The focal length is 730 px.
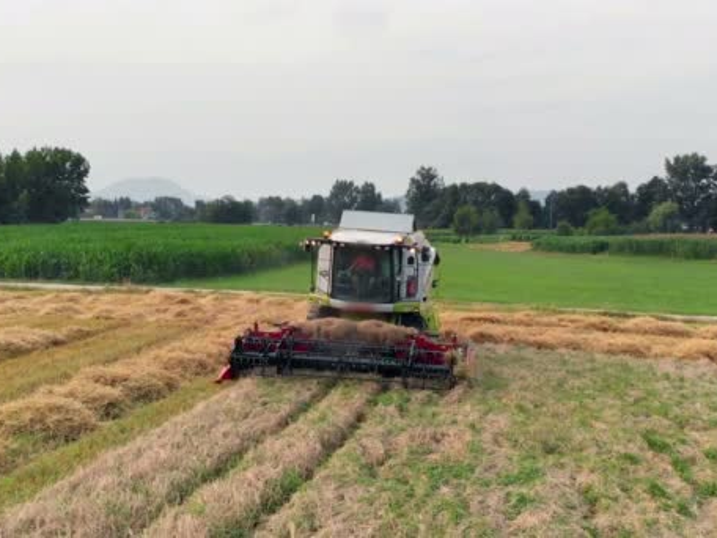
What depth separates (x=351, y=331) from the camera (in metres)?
11.5

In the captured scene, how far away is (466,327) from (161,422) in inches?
419

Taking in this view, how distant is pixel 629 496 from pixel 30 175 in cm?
8392

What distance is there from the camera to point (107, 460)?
23.1 ft

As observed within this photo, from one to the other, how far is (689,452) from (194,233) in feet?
159

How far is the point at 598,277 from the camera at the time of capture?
119ft

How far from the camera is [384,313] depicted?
13.1 meters

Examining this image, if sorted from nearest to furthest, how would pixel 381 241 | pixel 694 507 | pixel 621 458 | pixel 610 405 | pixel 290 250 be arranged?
1. pixel 694 507
2. pixel 621 458
3. pixel 610 405
4. pixel 381 241
5. pixel 290 250

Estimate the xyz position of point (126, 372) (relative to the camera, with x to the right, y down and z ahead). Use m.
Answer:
(-3.37, 1.50, 10.77)

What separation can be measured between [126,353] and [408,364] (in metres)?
5.57

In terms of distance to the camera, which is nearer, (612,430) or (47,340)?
(612,430)

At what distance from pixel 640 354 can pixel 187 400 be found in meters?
10.0

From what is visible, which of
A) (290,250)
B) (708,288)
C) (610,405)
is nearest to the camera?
(610,405)

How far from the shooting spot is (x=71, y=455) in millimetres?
7504

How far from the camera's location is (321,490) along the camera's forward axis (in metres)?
6.38

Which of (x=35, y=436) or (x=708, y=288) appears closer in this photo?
(x=35, y=436)

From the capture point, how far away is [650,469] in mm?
7434

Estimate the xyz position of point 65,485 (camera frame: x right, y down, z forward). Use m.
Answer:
(-2.52, 1.86, 6.40)

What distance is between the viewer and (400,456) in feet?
24.8

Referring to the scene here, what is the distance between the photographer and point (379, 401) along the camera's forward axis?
996 centimetres

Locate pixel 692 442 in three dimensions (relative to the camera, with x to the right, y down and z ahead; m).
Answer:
(3.94, 2.05, 8.53)

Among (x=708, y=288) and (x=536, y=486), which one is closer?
(x=536, y=486)

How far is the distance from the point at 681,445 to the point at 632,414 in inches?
61.9
